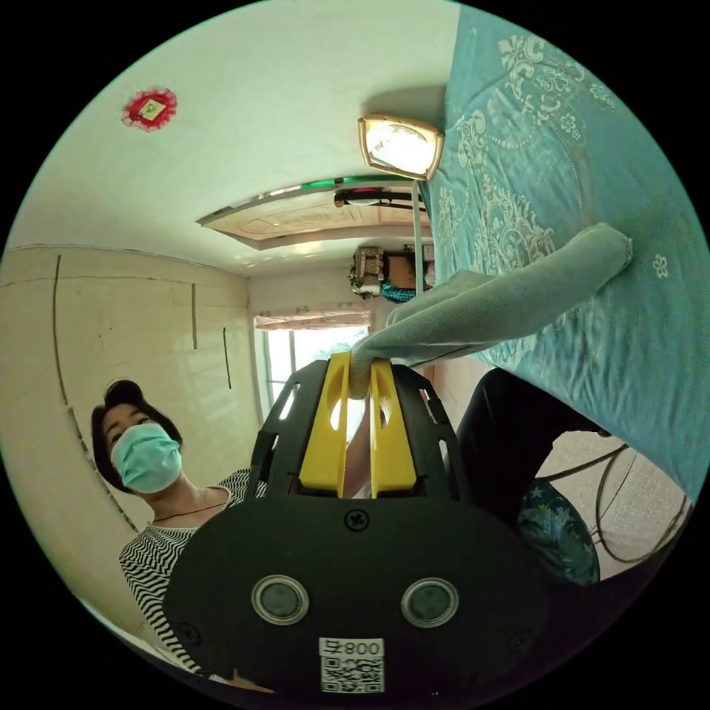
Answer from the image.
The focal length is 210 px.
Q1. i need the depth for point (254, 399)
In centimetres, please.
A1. 452.2 cm from the camera.

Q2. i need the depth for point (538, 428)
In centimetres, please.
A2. 32.7 cm from the camera.

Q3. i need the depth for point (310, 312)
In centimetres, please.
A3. 394.2 cm from the camera.

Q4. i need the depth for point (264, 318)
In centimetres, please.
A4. 412.6 cm from the camera.

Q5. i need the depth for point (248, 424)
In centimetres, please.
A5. 427.5 cm from the camera.

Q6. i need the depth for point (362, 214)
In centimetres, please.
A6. 189.3 cm from the camera.

